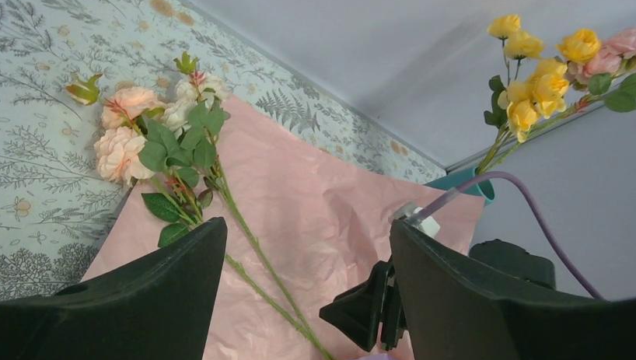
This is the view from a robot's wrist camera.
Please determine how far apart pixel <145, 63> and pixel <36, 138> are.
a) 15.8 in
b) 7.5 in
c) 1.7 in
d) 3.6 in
b)
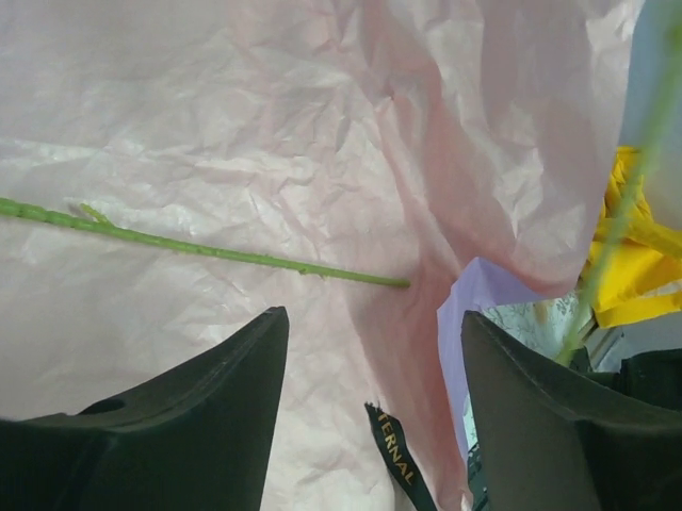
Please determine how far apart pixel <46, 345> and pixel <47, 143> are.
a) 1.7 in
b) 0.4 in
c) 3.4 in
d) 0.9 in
c)
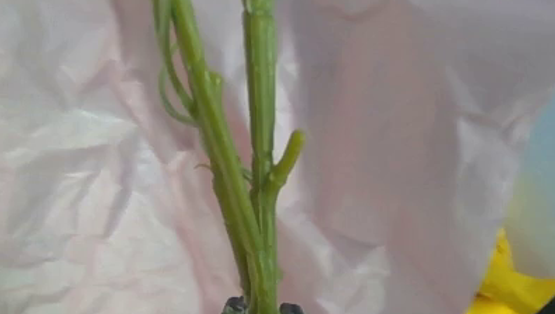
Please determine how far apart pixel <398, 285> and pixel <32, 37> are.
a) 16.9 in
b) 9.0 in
b)
